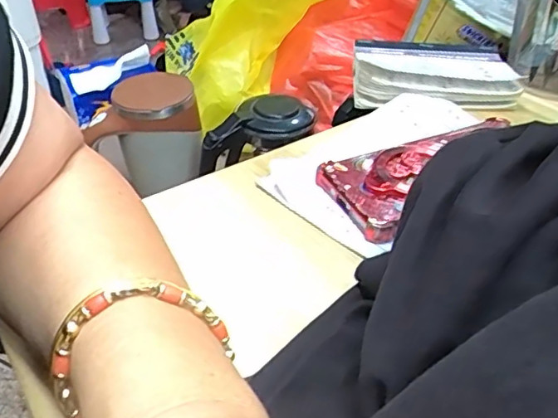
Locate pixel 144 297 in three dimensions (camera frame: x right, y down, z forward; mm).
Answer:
(-47, 31, 196)

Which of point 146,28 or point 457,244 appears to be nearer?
point 457,244

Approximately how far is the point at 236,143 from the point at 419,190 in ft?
1.090

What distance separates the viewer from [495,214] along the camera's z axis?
23.3 cm

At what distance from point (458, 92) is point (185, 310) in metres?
0.346

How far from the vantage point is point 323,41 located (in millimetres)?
676

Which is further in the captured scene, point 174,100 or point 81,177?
point 174,100

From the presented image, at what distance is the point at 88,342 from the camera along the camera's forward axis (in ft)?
0.596

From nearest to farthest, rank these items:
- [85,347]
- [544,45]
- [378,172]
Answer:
[85,347] → [378,172] → [544,45]

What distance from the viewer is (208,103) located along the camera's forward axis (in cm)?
69.6

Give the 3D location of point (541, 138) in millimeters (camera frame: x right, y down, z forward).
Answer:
(134, -36, 285)

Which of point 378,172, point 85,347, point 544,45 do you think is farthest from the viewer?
point 544,45

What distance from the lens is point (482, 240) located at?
0.745 ft

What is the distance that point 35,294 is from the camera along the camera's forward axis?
219mm

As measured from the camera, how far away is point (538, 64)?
510 millimetres

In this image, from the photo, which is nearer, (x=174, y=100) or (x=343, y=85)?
(x=174, y=100)

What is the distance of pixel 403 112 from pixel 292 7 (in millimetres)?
290

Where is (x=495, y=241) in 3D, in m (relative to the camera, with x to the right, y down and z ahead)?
(0.087, 0.013, 0.225)

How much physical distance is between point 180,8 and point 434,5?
2.086m

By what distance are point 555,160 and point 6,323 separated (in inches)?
10.81

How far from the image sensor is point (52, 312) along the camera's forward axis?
0.686ft

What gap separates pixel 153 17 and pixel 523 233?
2.328 m

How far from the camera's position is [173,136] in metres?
0.590
